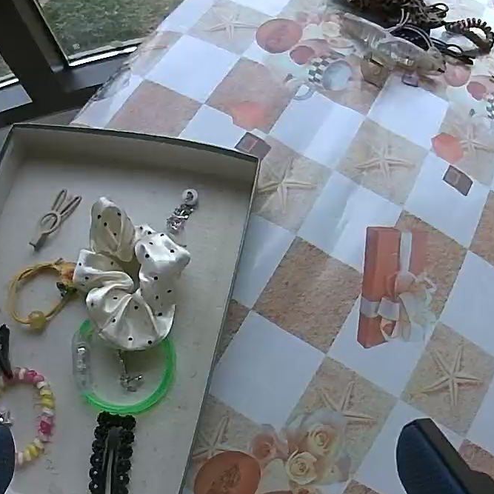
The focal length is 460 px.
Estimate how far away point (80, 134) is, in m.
0.337
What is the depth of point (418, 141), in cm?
34.6
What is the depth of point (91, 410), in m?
0.316
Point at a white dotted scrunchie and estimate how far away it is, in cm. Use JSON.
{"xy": [132, 312], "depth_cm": 30.2}
